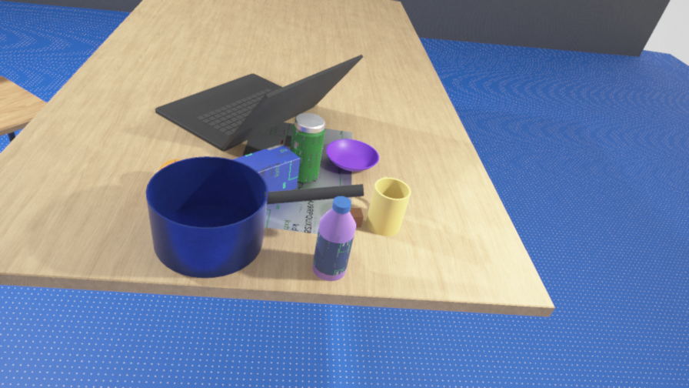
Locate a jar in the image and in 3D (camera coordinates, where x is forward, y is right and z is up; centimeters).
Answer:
[307,145], at (100.4, -7.6, 10.2)

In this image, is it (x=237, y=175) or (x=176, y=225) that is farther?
(x=237, y=175)

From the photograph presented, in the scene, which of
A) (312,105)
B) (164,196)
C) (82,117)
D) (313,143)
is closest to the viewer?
(164,196)

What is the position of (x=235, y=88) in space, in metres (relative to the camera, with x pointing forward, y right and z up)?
(1.350, -0.306, 0.297)

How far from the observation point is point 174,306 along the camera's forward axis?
179.8cm

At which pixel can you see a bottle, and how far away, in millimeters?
(334,241), 793 millimeters

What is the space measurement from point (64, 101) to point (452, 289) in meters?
1.015

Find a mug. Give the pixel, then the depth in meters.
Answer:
[386,208], 0.928 meters

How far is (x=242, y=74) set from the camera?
145.5 cm

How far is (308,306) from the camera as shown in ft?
6.220

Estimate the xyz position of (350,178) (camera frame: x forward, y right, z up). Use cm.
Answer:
(111.1, 1.3, 3.6)

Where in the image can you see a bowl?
(352, 155)

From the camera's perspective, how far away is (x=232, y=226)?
75.8 centimetres

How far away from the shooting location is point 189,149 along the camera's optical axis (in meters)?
1.100

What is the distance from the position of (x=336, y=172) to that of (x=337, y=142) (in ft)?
0.318

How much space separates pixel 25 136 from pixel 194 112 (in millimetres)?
365

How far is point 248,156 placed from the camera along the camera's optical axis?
3.201 ft

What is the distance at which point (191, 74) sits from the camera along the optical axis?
55.14 inches

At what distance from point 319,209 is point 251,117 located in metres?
0.241

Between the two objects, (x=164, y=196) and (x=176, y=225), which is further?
(x=164, y=196)

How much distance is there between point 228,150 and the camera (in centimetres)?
112.2
